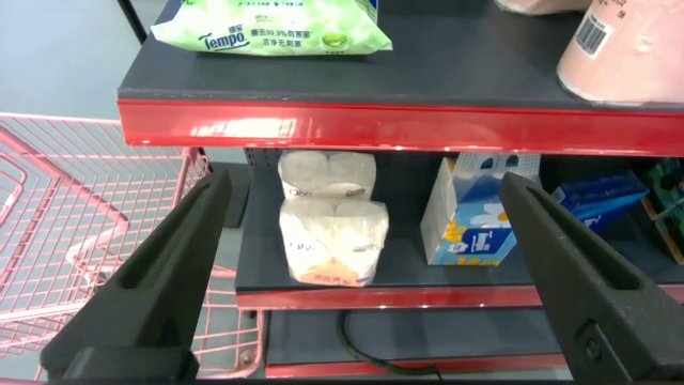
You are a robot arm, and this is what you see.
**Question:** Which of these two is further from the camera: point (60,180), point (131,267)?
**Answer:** point (60,180)

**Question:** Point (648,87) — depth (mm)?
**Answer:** 301 millimetres

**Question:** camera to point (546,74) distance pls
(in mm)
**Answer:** 335 millimetres

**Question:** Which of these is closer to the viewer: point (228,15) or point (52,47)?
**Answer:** point (228,15)

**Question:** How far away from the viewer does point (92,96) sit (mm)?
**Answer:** 1188 millimetres

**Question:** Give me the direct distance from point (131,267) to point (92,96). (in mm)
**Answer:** 1405 millimetres

